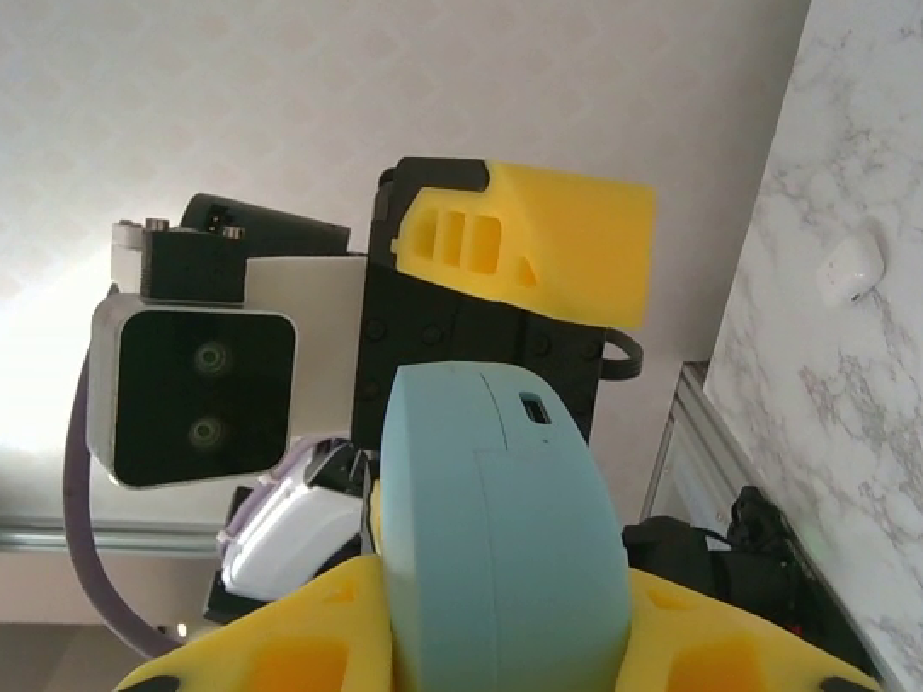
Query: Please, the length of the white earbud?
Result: 0.053 m.
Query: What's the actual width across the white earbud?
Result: 0.037 m.
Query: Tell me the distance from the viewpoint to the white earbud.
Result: 0.476 m.
